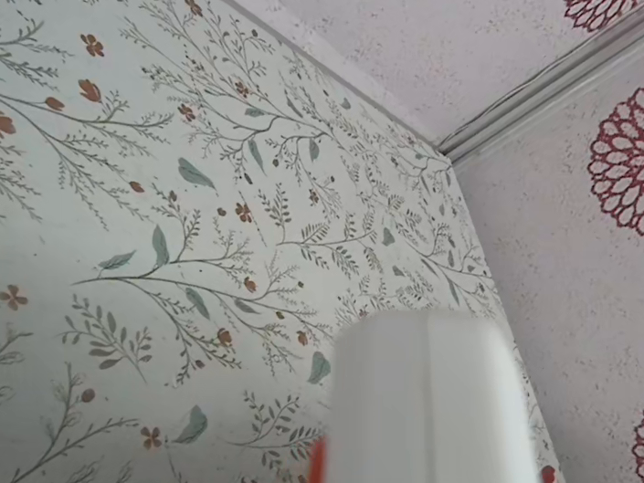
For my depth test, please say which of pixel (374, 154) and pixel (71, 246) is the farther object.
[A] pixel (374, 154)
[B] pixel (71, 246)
A
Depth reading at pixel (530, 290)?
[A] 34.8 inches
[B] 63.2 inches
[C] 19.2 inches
A
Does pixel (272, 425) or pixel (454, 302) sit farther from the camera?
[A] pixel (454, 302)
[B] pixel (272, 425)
A
